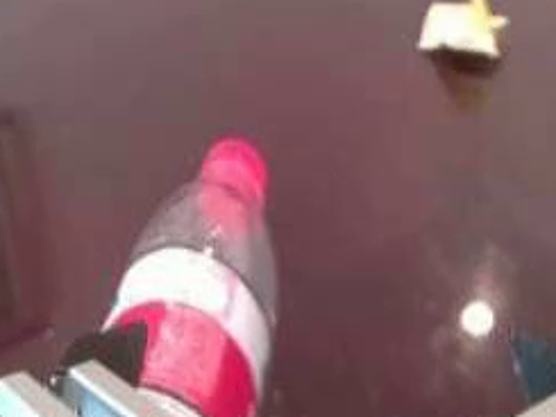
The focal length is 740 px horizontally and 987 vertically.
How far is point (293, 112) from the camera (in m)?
0.512
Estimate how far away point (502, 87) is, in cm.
52.8
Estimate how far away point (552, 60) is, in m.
0.555
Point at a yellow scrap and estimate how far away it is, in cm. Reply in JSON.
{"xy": [461, 26], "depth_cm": 57.9}
